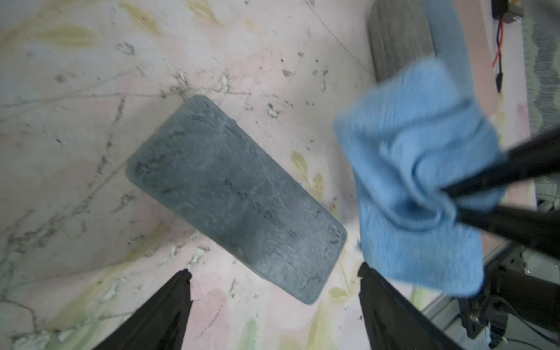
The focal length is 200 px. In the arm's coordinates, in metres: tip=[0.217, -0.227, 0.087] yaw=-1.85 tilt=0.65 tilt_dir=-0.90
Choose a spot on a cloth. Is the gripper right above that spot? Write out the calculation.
Cloth: at (417, 136)
Where the gripper would land: (251, 253)
Error right in the image ≈ 0.074 m
Error up in the image ≈ 0.069 m
Image right, in the arm's axes = (cos(yaw), sin(yaw)) = (cos(-1.85), sin(-1.85)) = (-0.276, -0.961)
Image up, in the arm's axes = (-sin(yaw), cos(yaw)) = (0.961, -0.276)
Move = error right · image right + error up · image up = 0.074 · (-0.276, -0.961) + 0.069 · (0.961, -0.276) = (0.046, -0.090) m
Goal = tip + move = (0.217, -0.227) + (0.046, -0.090) = (0.263, -0.317) m
Length of the move = √(0.046² + (-0.090)²) = 0.101 m
Lined up (within 0.02 m)? 0.101 ≥ 0.02, so no
